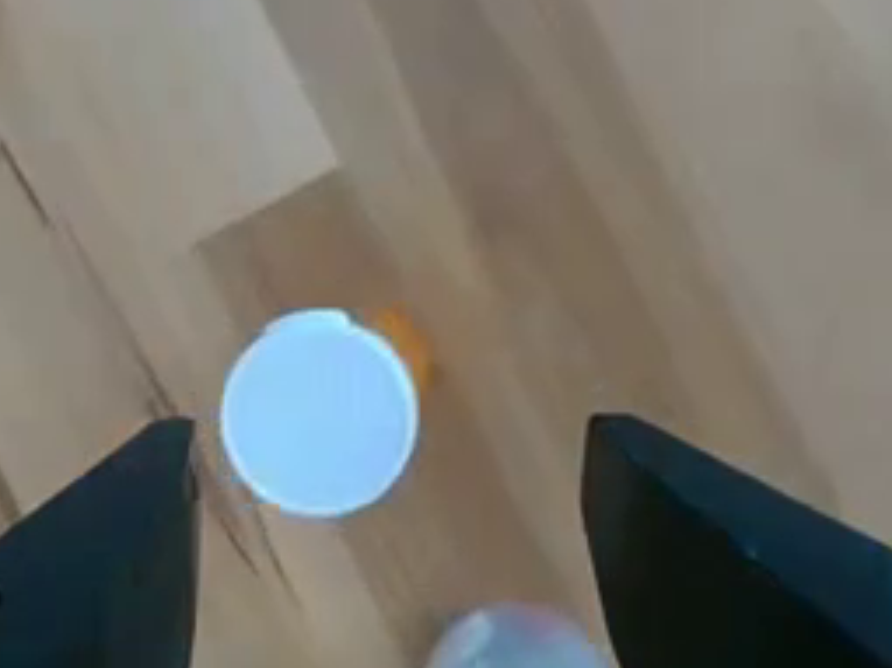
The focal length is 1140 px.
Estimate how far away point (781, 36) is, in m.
0.198
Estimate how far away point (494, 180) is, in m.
0.207
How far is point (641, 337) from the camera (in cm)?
20.3
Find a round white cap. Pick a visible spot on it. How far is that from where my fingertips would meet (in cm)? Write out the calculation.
Where the fingertips would meet: at (414, 461), depth ≈ 10.9 cm
Round white cap: at (323, 400), depth ≈ 14.6 cm
Ahead = object depth − fingertip depth = 14.6 − 10.9 = 3.7 cm
Right of the fingertips ≈ -0.8 cm
Down from the fingertips ≈ -0.2 cm
Total distance = √(ahead² + right² + down²) = √(3.7² + (-0.8)² + (-0.2)²) = 3.8 cm
